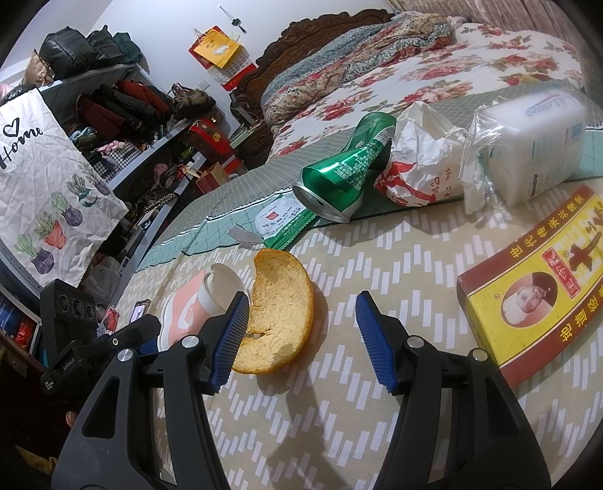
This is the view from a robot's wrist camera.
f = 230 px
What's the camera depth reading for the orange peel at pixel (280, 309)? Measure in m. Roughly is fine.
Around 0.15m
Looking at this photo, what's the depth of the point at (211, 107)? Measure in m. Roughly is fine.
Around 1.82m
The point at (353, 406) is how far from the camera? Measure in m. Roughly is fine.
Around 0.10m
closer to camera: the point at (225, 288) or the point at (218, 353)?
The point at (218, 353)
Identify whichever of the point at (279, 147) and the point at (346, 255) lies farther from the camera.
The point at (279, 147)
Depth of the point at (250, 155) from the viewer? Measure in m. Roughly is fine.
Around 1.83m
